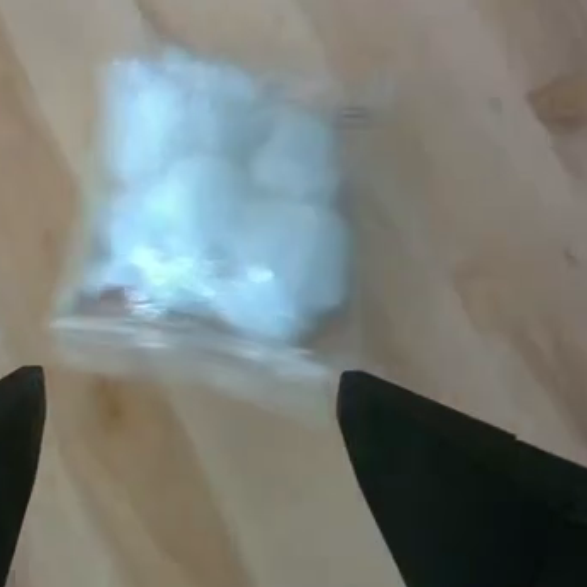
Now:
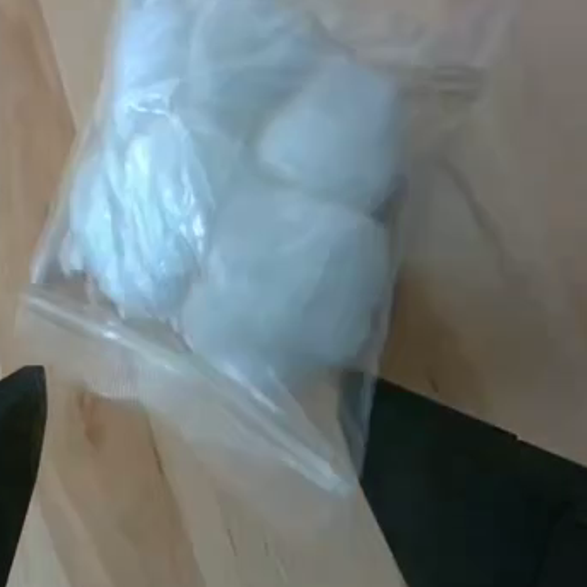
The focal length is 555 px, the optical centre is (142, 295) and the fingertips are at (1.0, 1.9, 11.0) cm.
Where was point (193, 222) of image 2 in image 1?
[218, 234]
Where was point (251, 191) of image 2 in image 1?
[252, 204]
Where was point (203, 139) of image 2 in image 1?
[217, 172]
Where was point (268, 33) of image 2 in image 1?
[244, 97]
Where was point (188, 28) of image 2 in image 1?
[187, 99]
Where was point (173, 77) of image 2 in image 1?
[186, 130]
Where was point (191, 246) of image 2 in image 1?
[217, 251]
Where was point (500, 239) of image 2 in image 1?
[395, 229]
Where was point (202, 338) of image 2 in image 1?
[242, 316]
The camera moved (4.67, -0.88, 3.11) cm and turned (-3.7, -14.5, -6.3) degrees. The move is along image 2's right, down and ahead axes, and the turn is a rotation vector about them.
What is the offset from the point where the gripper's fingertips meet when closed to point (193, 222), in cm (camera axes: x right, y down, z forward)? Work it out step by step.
Match in image 1: (218, 234)
Lens distortion: small
With the camera's turn undone = (218, 234) rotated by (3.7, 14.5, 6.3) degrees = (380, 209)
Parallax in x = 380 - 193 = 187 px
Pixels from centre = 380 - 142 = 238 px
Depth = (focal length · move right - pixels from centre · move ahead) / parallax = (555 · 4.67 - 238 · 3.11) / 187 = (2591.85 - 740.18) / 187 = 1851.67 / 187 = 9.9 cm
Right of the camera = (x - centre x) · depth / focal length = (193 - 142) · 9.9 / 555 = 0.9 cm
Down from the camera = (y - centre y) · depth / focal length = (222 - 295) · 9.9 / 555 = -1.3 cm
From the fingertips = (right, down, depth) - fingertips = (0.9, -1.3, 9.9) - (1.0, 1.9, 11.0) = (-0.1, -3.2, -1.1) cm
If I closed now, would that point be between the fingertips? no
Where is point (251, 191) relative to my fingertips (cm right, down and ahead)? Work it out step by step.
Match in image 1: (252, 204)
Lens distortion: small
With the camera's turn undone = (252, 204) rotated by (3.7, 14.5, 6.3) degrees = (424, 179)
Parallax in x = 424 - 251 = 173 px
Pixels from centre = 424 - 142 = 282 px
Depth = (focal length · move right - pixels from centre · move ahead) / parallax = (555 · 4.67 - 282 · 3.11) / 173 = (2591.85 - 877.02) / 173 = 1714.83 / 173 = 9.9 cm
Right of the camera = (x - centre x) · depth / focal length = (251 - 142) · 9.9 / 555 = 1.9 cm
Down from the camera = (y - centre y) · depth / focal length = (191 - 295) · 9.9 / 555 = -1.9 cm
From the fingertips = (right, down, depth) - fingertips = (1.9, -1.9, 9.9) - (1.0, 1.9, 11.0) = (0.9, -3.8, -1.1) cm
If I closed now, would that point be between the fingertips? no
